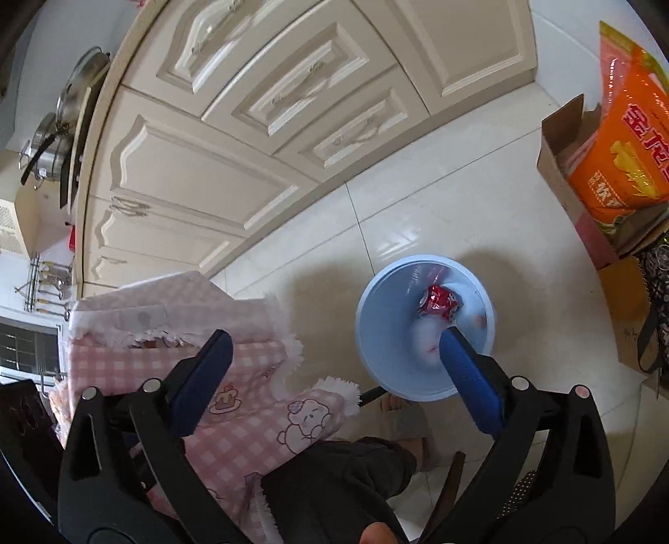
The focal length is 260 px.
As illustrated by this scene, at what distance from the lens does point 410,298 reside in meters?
0.577

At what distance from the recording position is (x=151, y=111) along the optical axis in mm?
385

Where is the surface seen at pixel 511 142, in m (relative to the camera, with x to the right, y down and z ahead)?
(0.499, -0.330, 0.561)

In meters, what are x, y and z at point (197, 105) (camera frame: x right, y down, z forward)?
(-0.299, -0.330, 0.428)

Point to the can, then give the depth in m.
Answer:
(439, 301), 0.549 m

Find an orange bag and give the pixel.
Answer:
(635, 138)

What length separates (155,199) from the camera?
641 millimetres

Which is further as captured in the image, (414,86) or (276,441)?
(414,86)

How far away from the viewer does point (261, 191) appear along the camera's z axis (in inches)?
30.88

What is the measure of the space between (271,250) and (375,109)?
2.268ft

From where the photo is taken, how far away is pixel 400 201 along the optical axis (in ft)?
2.456

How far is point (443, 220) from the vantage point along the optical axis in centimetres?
66.3

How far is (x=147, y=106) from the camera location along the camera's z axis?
14.58 inches

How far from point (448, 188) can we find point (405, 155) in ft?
0.608

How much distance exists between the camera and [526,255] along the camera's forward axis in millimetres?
517

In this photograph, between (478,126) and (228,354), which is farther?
(478,126)

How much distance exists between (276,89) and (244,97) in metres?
0.071

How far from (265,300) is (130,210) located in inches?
24.93

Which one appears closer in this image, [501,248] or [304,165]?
[501,248]
